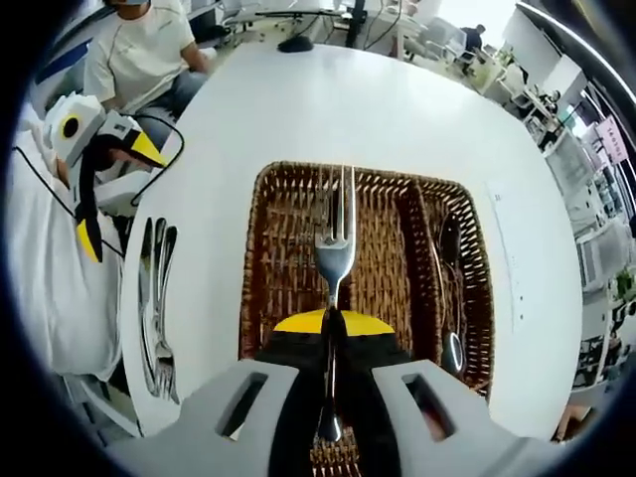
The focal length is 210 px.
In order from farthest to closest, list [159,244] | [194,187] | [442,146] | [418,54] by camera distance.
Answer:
[418,54] > [442,146] > [194,187] > [159,244]

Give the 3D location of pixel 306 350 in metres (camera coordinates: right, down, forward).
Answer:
(-0.009, 0.048, 0.070)

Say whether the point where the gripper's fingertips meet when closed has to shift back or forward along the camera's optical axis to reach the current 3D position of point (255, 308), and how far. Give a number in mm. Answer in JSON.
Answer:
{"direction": "forward", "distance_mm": 40}

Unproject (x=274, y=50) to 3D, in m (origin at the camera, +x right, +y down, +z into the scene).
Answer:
(-0.147, -0.465, 0.406)

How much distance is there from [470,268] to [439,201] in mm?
96

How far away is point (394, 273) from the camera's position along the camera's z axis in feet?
0.70

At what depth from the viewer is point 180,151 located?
9.37 inches

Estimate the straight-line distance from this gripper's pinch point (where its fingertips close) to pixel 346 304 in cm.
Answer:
6.9

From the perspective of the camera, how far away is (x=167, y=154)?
23.5 centimetres

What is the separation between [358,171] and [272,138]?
0.467 ft

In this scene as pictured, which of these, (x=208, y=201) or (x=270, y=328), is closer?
(x=270, y=328)

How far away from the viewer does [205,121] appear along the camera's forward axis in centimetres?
27.0

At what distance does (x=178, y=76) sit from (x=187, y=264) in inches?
32.49

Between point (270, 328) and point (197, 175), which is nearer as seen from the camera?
point (270, 328)

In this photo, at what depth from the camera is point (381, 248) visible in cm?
22.2

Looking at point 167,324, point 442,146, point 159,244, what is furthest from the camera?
point 442,146

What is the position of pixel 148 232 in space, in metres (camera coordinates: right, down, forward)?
(-0.225, 0.010, 0.189)

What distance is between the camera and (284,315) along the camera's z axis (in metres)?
0.18

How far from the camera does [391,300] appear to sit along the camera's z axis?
20.2cm

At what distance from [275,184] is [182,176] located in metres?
0.14

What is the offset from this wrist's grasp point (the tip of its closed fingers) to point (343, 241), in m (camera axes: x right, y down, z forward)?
(-0.003, -0.044, 0.003)

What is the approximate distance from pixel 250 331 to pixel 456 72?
3830 millimetres

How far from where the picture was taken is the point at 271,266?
0.653 feet

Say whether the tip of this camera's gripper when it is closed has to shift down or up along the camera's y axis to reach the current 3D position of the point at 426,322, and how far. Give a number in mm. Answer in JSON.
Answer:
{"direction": "down", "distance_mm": 46}

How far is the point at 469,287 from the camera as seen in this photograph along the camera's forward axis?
208mm

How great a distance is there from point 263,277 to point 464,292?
0.773ft

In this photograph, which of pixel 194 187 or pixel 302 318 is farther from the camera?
pixel 194 187
